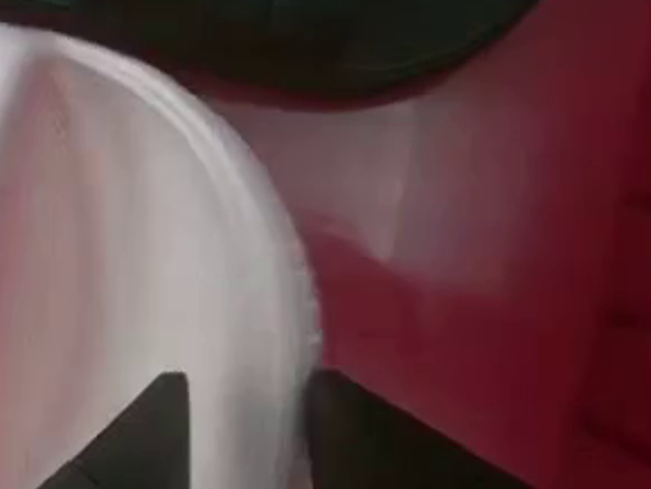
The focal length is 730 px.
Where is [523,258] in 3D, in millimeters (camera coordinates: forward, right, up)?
(230, 57, -4)

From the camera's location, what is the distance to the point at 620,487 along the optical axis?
203 millimetres

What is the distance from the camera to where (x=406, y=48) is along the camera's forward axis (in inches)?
8.01

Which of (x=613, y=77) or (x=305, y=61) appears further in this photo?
(x=613, y=77)

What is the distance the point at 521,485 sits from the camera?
0.244ft

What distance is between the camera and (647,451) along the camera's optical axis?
0.197m

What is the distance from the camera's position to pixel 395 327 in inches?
8.83

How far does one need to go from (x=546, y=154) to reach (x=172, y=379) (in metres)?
0.163

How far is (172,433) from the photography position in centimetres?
8.1

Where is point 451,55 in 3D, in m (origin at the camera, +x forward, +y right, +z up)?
(0.208, 0.032, 0.051)

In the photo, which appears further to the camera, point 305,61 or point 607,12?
point 607,12

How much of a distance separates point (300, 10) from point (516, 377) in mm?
124

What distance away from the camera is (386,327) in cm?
22.4

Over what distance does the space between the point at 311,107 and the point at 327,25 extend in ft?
0.112

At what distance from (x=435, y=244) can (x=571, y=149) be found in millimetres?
48

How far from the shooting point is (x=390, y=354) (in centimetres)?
22.4

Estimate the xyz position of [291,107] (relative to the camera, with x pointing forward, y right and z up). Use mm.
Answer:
(219, -11, 40)

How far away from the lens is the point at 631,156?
233mm

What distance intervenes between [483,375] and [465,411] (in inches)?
0.47
